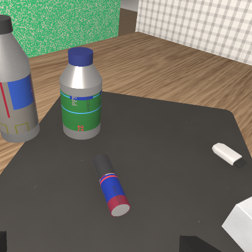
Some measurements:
The gripper is lined up with the plug at (229, 155) once it moves 6 in to the right and 0 in up.
The gripper is lined up with the bottle at (80, 95) once it moves 1 in to the left and 3 in up.
Moving straight along its axis, the tool tip reaches the level of the bottle at (80, 95) after 7 in.
The gap from the gripper tips to the battery at (110, 186) is around 5 in.
